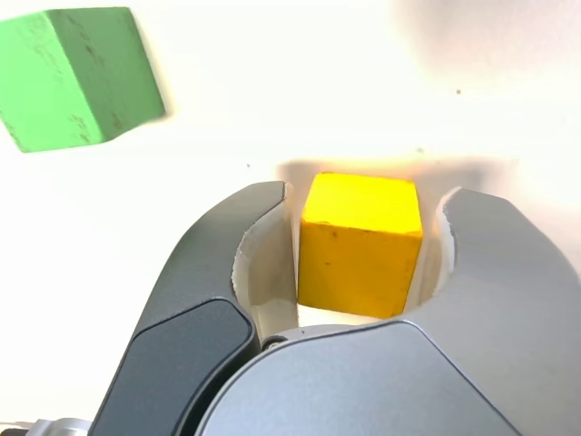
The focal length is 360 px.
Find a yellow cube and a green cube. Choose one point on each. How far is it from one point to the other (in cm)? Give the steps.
Yellow cube: pixel (359, 243), depth ≈ 11.1 cm
Green cube: pixel (77, 75), depth ≈ 10.9 cm
Gap in the image plane ≈ 10.2 cm
Depth gap = 11.1 − 10.9 = 0.2 cm
Total distance = √(gap in the image plane² + depth gap²) = √(10.2² + 0.2²) = 10.2 cm
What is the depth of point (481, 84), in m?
0.121
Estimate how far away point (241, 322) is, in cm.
6.9
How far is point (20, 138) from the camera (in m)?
0.125
